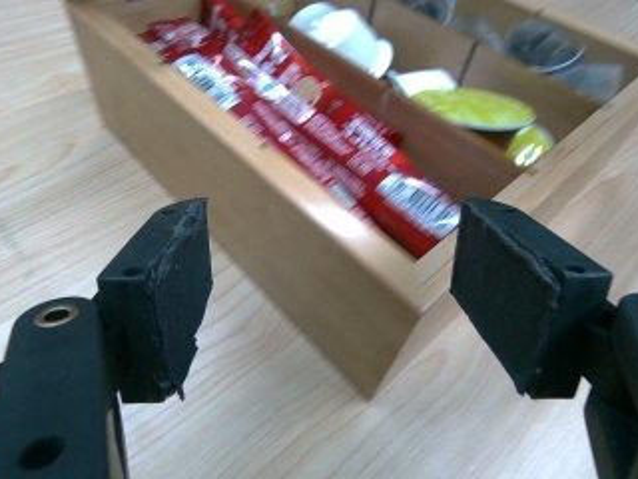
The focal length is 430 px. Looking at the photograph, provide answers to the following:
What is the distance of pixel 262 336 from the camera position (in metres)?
0.187

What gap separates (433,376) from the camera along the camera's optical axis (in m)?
0.186

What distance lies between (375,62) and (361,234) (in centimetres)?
13.2

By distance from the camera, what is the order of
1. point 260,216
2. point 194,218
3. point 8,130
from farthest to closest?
point 8,130, point 260,216, point 194,218

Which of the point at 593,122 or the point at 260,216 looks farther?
the point at 593,122

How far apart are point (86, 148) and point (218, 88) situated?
0.385ft

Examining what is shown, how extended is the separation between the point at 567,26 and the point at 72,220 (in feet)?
0.955

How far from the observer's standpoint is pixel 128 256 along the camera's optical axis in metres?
0.077

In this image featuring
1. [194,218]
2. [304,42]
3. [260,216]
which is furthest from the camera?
[304,42]

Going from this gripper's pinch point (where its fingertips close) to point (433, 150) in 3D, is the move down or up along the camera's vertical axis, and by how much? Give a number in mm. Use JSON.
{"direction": "up", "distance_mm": 33}

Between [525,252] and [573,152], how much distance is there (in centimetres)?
11.7

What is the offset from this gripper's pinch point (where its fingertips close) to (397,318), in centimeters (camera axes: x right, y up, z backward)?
(2.2, -2.8, -2.1)

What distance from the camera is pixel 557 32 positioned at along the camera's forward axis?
0.830 ft

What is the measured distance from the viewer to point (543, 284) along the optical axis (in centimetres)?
7.4

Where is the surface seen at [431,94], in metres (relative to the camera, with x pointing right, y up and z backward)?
(0.052, 0.067, -0.202)

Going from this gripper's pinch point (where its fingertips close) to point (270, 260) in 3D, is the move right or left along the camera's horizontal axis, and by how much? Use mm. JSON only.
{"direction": "left", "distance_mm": 21}

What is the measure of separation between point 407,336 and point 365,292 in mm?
18

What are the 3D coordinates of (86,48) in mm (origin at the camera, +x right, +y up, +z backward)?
(-121, 99, -221)

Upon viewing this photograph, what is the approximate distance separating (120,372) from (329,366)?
120mm

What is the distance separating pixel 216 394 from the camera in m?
0.170

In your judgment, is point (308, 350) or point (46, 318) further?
point (308, 350)

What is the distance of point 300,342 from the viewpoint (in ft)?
0.615

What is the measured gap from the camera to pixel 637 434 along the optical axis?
0.213 feet

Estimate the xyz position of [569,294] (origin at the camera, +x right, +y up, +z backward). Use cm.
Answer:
(4.1, -0.9, -7.1)

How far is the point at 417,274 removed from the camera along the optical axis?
12.6 cm

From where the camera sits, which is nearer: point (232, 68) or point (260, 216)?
point (260, 216)

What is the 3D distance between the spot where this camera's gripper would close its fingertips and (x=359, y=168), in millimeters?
76
